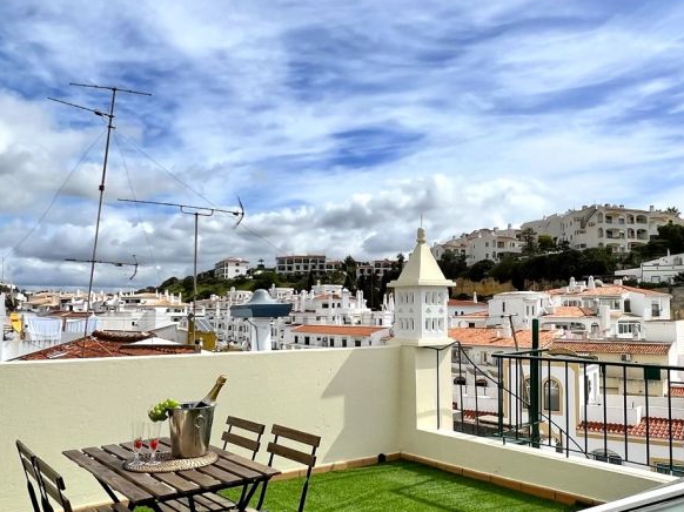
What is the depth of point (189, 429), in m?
3.084
